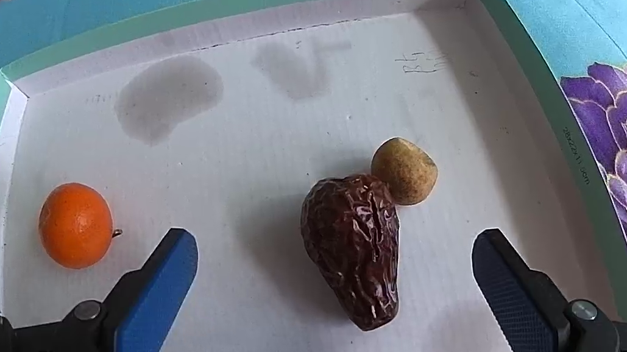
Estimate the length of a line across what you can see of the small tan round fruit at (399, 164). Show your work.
True span ≈ 2.7 cm
Opposite edges: (382, 143), (427, 197)
Span in pixels = √((427 − 382)² + (197 − 143)²) = 70 px
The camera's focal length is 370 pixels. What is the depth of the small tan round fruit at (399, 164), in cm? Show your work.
Depth = focal length × true span / span in pixels = 370 × 2.7 / 70 = 14.3 cm
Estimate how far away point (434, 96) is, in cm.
17.5
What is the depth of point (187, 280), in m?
0.104
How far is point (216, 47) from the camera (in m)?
0.192
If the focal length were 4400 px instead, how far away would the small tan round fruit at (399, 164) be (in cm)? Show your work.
Depth = focal length × true span / span in pixels = 4400 × 2.7 / 70 = 169.7 cm
